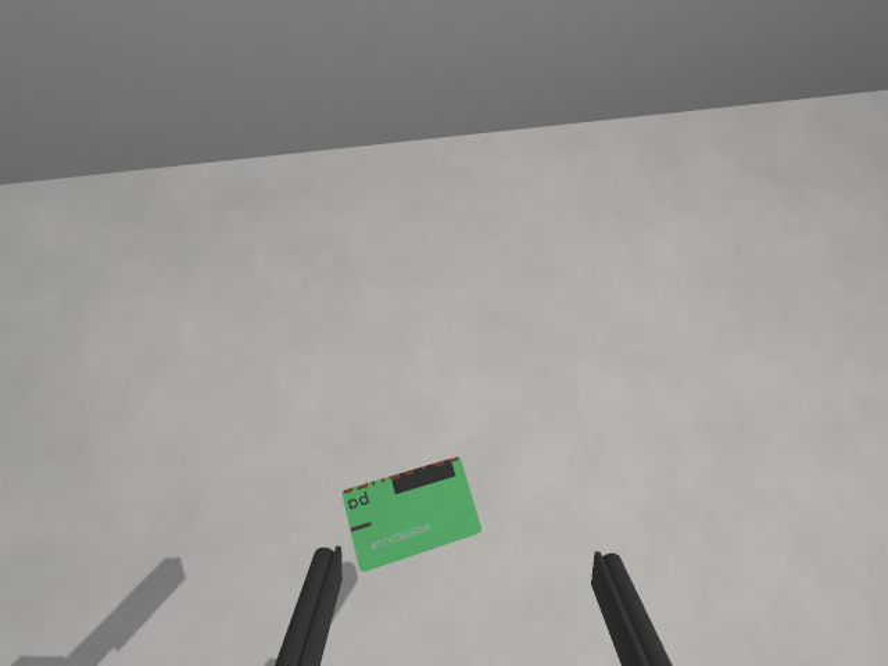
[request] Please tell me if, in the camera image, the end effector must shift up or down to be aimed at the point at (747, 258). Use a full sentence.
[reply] The gripper, to aim squarely at the point at (747, 258), must move in the image up.
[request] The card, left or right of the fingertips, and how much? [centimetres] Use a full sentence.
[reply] The off-center distance of the card from the gripper centerline is 3.0 cm left.
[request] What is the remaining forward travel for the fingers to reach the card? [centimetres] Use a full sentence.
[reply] Projected onto the approach axis, the distance from the fingertips to the card comes to 18.4 cm.
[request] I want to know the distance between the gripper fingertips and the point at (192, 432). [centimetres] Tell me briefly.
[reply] The point at (192, 432) lies roughly 27.0 cm from the fingertips.
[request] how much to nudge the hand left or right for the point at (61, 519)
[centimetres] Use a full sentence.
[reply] To be in line with the point at (61, 519), the fingertips should slide 24.6 cm left.
